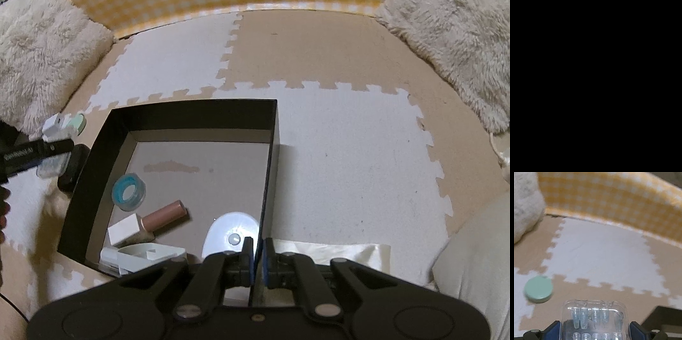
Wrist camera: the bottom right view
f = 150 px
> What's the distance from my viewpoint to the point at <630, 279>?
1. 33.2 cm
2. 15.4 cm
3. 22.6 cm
1.
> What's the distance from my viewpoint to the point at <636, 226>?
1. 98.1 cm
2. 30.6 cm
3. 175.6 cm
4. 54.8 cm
4.
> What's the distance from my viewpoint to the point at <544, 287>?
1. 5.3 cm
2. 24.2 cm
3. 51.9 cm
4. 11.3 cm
2.
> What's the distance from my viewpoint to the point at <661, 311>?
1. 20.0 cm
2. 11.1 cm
1.
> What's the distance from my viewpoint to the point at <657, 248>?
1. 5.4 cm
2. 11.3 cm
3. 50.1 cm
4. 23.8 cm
3.
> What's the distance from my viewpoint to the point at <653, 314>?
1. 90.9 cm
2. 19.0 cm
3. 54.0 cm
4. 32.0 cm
2.
